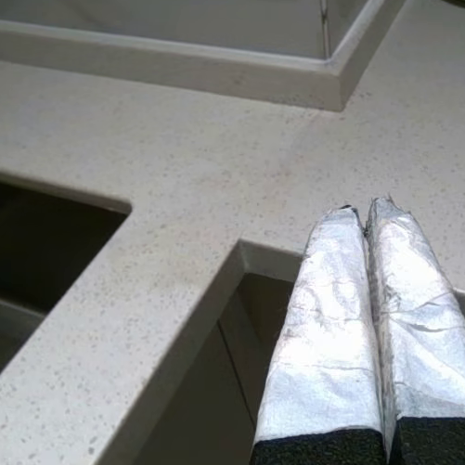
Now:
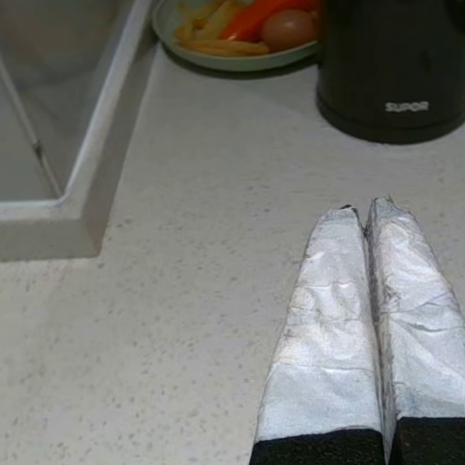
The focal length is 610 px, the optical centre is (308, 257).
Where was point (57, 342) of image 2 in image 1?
[301, 158]
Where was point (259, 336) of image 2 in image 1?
[450, 187]
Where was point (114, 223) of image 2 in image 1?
[357, 93]
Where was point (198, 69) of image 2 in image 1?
out of view
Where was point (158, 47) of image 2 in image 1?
out of view
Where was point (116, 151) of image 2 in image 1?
[371, 44]
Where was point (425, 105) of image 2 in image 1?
out of view
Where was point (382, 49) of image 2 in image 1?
out of view
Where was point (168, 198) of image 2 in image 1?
[402, 85]
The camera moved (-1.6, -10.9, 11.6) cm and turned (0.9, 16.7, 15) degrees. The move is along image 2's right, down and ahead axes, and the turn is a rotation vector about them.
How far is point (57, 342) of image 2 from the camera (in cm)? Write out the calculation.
In image 1: (301, 158)
Lens distortion: small
With the camera's turn undone = (301, 158) rotated by (-0.9, -16.7, -15) degrees = (94, 192)
Disparity in y = 192 - 342 = -150 px
Pixels from centre = 192 - 257 = -65 px
Depth = (focal length * move down - pixels from centre * move ahead) / disparity = (610 * (-10.9) - (-65) * 11.6) / (-150) = (-6649 - (-754)) / (-150) = -5895 / (-150) = 39.3 cm
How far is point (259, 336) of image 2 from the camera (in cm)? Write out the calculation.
In image 1: (450, 187)
Lens distortion: small
With the camera's turn undone = (450, 187) rotated by (-0.9, -16.7, -15) degrees = (250, 187)
Disparity in y = 187 - 336 = -149 px
Pixels from centre = 187 - 257 = -70 px
Depth = (focal length * move down - pixels from centre * move ahead) / disparity = (610 * (-10.9) - (-70) * 11.6) / (-149) = (-6649 - (-812)) / (-149) = -5837 / (-149) = 39.2 cm
